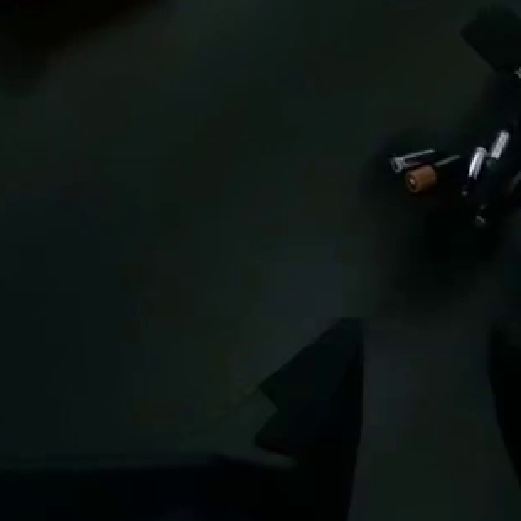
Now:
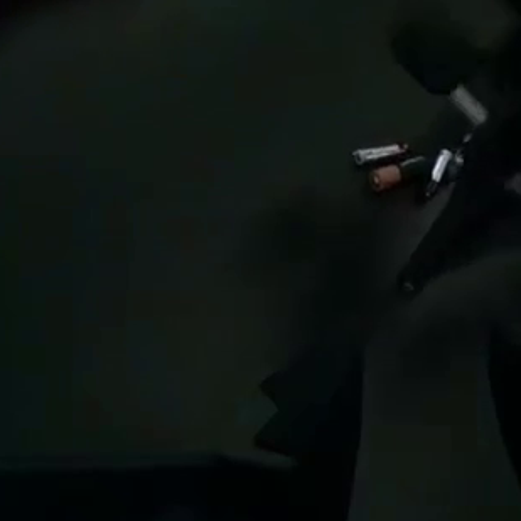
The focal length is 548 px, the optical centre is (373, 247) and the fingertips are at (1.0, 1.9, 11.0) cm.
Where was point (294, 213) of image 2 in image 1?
[333, 222]
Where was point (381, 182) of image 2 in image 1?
[418, 183]
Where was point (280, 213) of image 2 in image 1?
[320, 223]
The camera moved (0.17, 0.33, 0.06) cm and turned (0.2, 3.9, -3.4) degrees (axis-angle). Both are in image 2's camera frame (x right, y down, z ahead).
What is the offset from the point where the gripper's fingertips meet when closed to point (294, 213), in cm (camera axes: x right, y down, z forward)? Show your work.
Match in image 1: (333, 222)
Lens distortion: small
Corrected for the turn = (333, 222) rotated by (-0.2, -3.9, 3.4) degrees = (297, 220)
Parallax in y = 220 - 213 = 7 px, too small to triangulate
Depth by eye ≈ 33.2 cm
Right of the camera = (x - centre x) × depth / focal length = (294 - 373) × 33.2 / 548 = -4.8 cm
Down from the camera = (y - centre y) × depth / focal length = (213 - 247) × 33.2 / 548 = -2.1 cm
Offset = (right, down, depth) - fingertips = (-4.8, -2.1, 33.2) - (1.0, 1.9, 11.0) = (-5.8, -4.0, 22.2) cm
Would the fingertips close on that exact spot? no
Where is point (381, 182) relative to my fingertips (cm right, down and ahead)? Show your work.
Match in image 1: (418, 183)
Lens distortion: small
Corrected for the turn = (418, 183) rotated by (-0.2, -3.9, 3.4) degrees = (384, 187)
Parallax in y = 187 - 182 = 5 px, too small to triangulate
Depth by eye ≈ 35.9 cm
Right of the camera = (x - centre x) × depth / focal length = (381 - 373) × 35.9 / 548 = 0.5 cm
Down from the camera = (y - centre y) × depth / focal length = (182 - 247) × 35.9 / 548 = -4.3 cm
Offset = (right, down, depth) - fingertips = (0.5, -4.3, 35.9) - (1.0, 1.9, 11.0) = (-0.5, -6.2, 24.9) cm
Would the fingertips close on that exact spot? no
